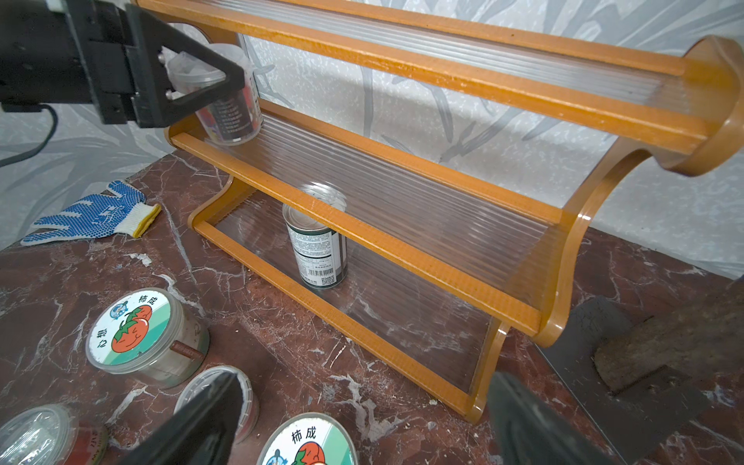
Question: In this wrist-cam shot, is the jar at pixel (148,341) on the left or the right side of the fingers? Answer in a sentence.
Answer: To center on the jar at pixel (148,341), the arm must translate left.

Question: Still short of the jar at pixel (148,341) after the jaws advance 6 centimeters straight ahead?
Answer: Yes

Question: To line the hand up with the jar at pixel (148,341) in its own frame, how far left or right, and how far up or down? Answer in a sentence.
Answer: The in-plane displacement from the gripper axis to the jar at pixel (148,341) amounts to 22.2 centimeters to the left and 12.3 centimeters down.

